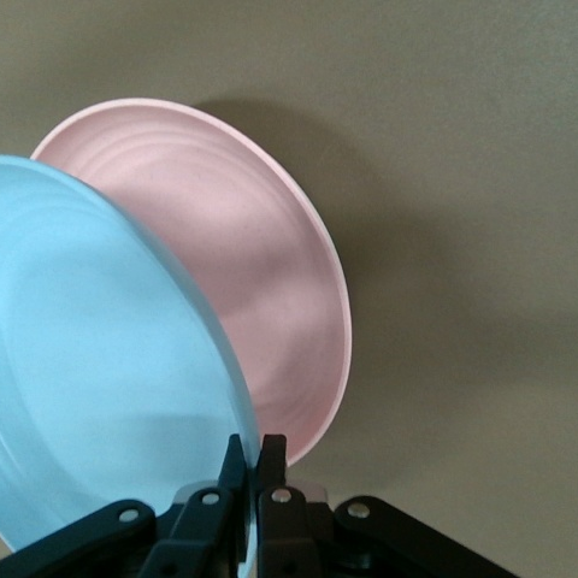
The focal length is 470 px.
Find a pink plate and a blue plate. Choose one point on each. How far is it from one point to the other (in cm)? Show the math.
Pink plate: pixel (233, 216), depth ≈ 21.6 cm
Blue plate: pixel (83, 385), depth ≈ 20.9 cm
Difference in the image plane ≈ 10.2 cm
Depth difference = 21.6 - 20.9 = 0.7 cm
Total distance = √(difference in the image plane² + depth difference²) = √(10.2² + 0.7²) = 10.2 cm
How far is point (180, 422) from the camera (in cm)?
19.3
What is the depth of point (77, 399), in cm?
21.2
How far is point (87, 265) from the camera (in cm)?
18.3
